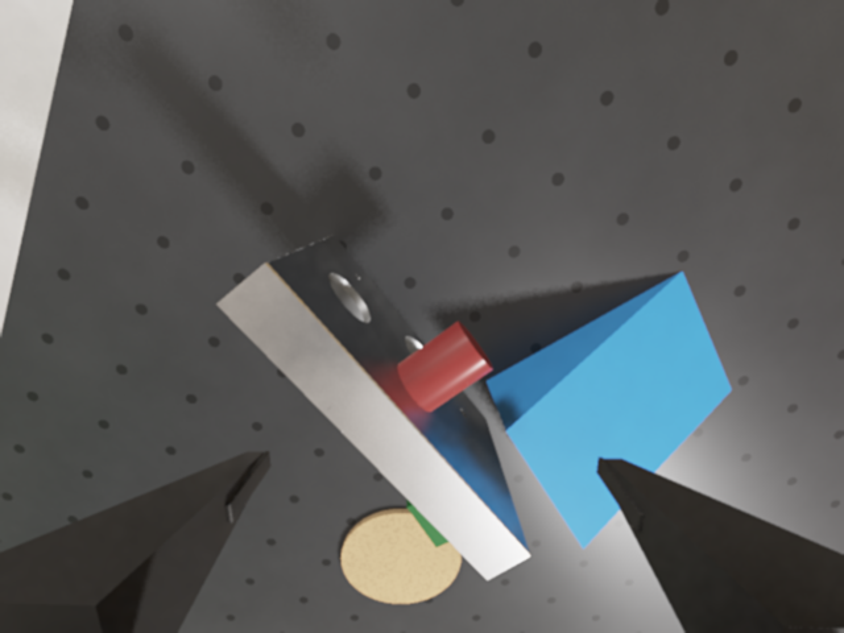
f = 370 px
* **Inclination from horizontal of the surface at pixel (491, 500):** 89°
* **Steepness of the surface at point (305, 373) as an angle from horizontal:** 0°
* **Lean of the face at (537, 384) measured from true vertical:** 0°
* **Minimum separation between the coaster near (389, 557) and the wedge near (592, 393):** 8.1 cm
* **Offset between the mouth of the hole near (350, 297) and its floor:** 0.4 cm
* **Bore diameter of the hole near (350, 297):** 2.6 cm
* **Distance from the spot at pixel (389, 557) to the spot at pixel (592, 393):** 19.2 cm
